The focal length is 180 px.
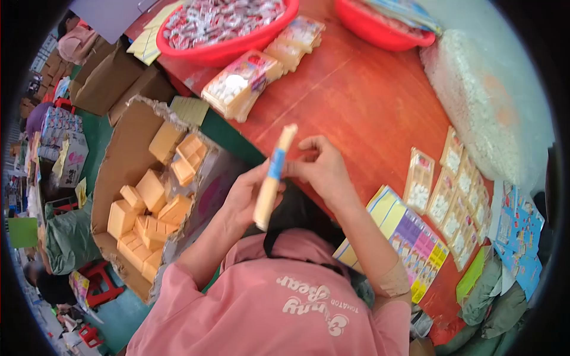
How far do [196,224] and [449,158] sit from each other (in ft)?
2.17

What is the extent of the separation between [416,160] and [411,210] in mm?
112

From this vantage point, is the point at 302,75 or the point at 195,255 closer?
the point at 195,255

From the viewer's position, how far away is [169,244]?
1.114 ft

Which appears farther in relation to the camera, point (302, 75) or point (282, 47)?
point (302, 75)

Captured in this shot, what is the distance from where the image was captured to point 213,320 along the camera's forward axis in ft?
0.47

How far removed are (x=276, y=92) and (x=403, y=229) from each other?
400mm

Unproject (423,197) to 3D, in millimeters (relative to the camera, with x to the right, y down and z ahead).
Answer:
(321, 24, 315)

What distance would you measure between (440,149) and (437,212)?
6.40 inches

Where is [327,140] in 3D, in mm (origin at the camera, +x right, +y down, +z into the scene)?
(71, -71, 263)

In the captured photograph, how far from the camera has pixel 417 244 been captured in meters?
0.32

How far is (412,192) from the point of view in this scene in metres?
0.32

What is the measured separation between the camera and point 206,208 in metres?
0.40

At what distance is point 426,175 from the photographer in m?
0.32

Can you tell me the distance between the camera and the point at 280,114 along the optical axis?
338 millimetres

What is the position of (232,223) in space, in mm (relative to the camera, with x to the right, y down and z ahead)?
(-76, 58, 280)

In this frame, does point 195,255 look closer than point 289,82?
Yes

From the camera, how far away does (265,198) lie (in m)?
0.22

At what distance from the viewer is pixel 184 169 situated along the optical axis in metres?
0.48

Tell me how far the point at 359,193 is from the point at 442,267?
1.211 ft

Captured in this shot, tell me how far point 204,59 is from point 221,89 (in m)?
0.14
